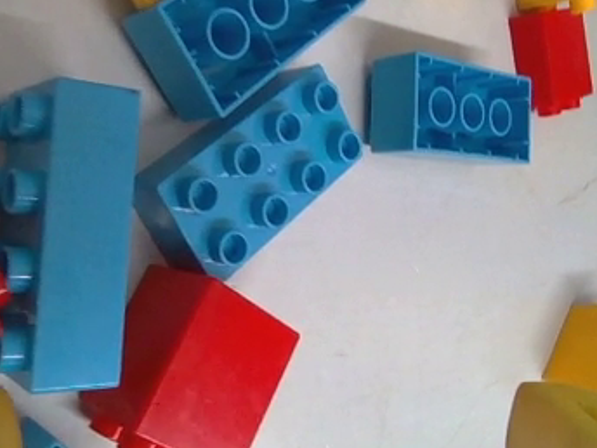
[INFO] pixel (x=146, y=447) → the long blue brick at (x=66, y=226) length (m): 0.055
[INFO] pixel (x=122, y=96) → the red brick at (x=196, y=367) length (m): 0.063
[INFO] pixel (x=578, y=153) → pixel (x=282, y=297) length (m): 0.182
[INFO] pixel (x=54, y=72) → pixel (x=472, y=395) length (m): 0.199
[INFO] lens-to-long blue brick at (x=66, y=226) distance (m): 0.135
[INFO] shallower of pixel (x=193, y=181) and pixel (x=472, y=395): pixel (x=193, y=181)
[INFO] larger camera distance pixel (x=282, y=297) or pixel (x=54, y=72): pixel (x=282, y=297)
